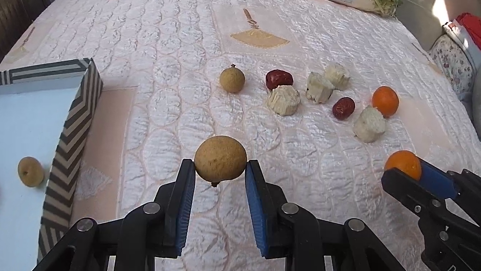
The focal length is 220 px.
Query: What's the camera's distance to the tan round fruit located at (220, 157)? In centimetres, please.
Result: The tan round fruit located at (220, 157) sits about 11.0 centimetres away.
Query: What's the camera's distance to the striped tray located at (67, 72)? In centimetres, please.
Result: The striped tray located at (67, 72) sits about 18.3 centimetres away.
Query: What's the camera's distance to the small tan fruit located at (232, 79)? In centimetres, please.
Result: The small tan fruit located at (232, 79) sits about 19.8 centimetres away.
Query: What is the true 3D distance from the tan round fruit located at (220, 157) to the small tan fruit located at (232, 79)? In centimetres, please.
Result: About 10.3 centimetres apart.
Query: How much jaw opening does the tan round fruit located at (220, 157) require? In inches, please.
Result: Close to 1.1 inches.
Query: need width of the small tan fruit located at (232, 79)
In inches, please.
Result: 0.9 inches or so.
